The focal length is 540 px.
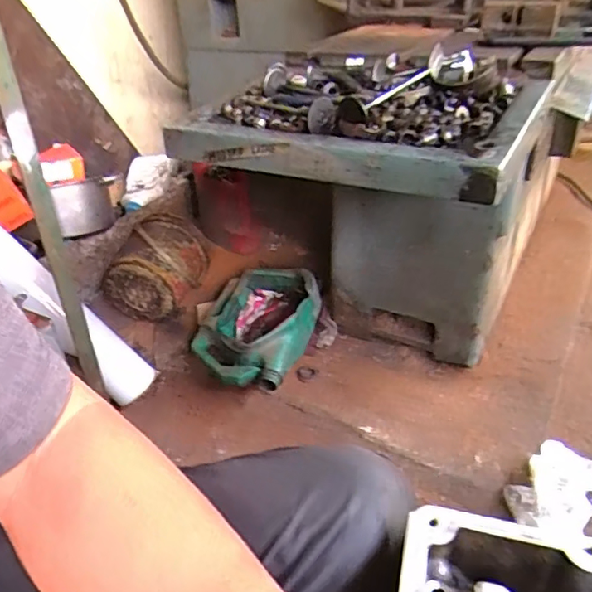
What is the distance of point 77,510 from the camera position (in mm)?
243

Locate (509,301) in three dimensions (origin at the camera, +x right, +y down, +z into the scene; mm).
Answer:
(540, 14, 1365)

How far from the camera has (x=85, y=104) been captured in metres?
1.389

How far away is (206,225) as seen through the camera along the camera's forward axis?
1579mm

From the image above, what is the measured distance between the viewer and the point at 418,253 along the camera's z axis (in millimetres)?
1033

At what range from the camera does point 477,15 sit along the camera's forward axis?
40.87 inches

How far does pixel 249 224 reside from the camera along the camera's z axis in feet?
4.896

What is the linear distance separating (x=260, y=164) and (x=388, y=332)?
64.6 cm

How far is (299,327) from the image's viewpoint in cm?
108.7

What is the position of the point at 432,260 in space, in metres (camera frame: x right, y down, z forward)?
(0.261, -0.067, 1.032)

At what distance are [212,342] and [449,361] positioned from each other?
487 millimetres

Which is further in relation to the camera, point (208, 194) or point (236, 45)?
point (208, 194)

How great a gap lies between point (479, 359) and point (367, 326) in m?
0.243

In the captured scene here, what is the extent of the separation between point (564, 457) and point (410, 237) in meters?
0.475

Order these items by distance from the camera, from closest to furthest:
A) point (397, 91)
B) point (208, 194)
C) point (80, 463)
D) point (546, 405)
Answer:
point (80, 463) → point (397, 91) → point (546, 405) → point (208, 194)

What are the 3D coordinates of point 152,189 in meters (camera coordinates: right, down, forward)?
(-0.404, -0.299, 1.518)

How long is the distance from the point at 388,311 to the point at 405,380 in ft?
0.480

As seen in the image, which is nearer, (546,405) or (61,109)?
(546,405)

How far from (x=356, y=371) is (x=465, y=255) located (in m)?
0.323

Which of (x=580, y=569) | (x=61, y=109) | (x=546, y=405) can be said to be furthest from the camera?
(x=61, y=109)

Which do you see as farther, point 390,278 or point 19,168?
point 390,278

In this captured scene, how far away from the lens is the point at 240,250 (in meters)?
1.563

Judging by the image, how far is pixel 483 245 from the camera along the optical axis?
39.13 inches
